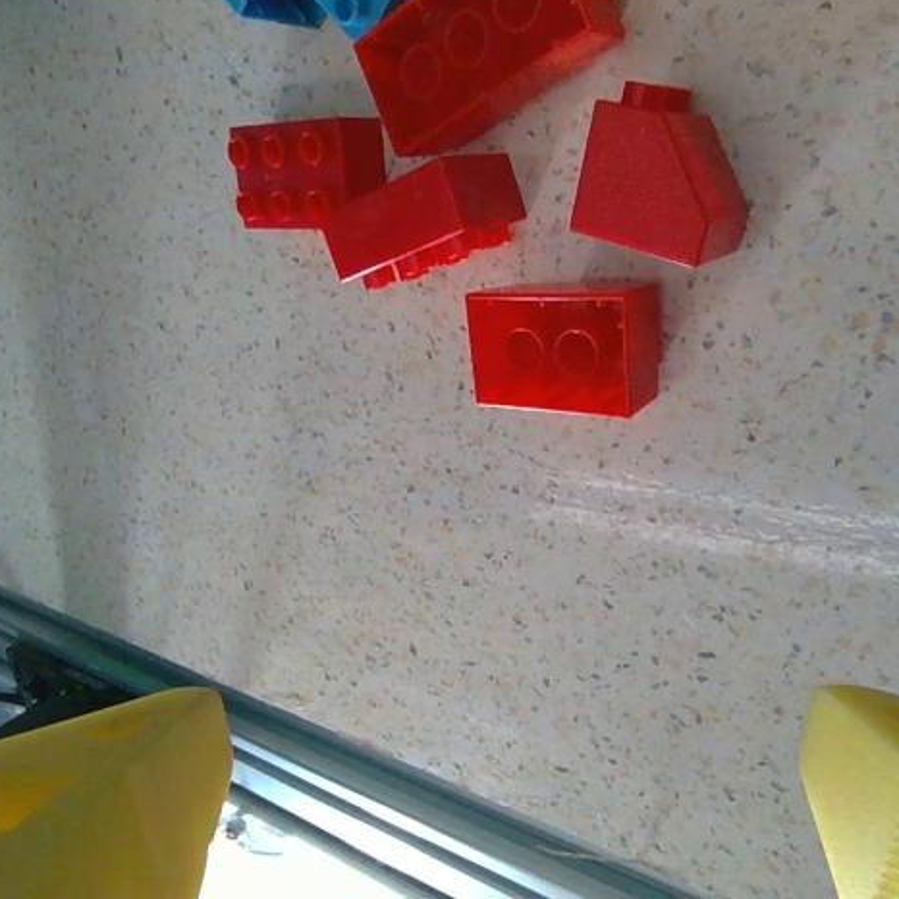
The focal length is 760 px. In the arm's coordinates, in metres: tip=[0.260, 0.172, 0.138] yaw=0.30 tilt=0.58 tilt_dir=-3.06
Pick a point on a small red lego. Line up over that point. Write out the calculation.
Small red lego: pixel (573, 348)
Going straight down, the gripper lands at: (778, 433)
Gap right in the image ~ -0.048 m
Gap up in the image ~ 0.021 m
Image right, in the arm's axes = (cos(yaw), sin(yaw)) = (cos(0.30), sin(0.30)) = (0.955, 0.296)
Image up, in the arm's axes = (-sin(yaw), cos(yaw)) = (-0.296, 0.955)
Move = gap right * image right + gap up * image up = -0.048 * (0.955, 0.296) + 0.021 * (-0.296, 0.955) = (-0.052, 0.006) m
Target = tip + move = (0.260, 0.172) + (-0.052, 0.006) = (0.208, 0.178) m
Length of the move = sqrt((-0.052)**2 + 0.006**2) = 0.052 m
Lined up already (within 0.02 m)? 0.052 >= 0.02, so no
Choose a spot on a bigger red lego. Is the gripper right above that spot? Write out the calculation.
Bigger red lego: pixel (458, 205)
Going straight down, the gripper lands at: (778, 433)
Gap right in the image ~ -0.077 m
Gap up in the image ~ 0.057 m
Image right, in the arm's axes = (cos(yaw), sin(yaw)) = (cos(0.30), sin(0.30)) = (0.955, 0.296)
Image up, in the arm's axes = (-sin(yaw), cos(yaw)) = (-0.296, 0.955)
Move = gap right * image right + gap up * image up = -0.077 * (0.955, 0.296) + 0.057 * (-0.296, 0.955) = (-0.090, 0.032) m
Target = tip + move = (0.260, 0.172) + (-0.090, 0.032) = (0.170, 0.204) m
Length of the move = sqrt((-0.090)**2 + 0.032**2) = 0.096 m
Lined up (within 0.02 m)? 0.096 >= 0.02, so no
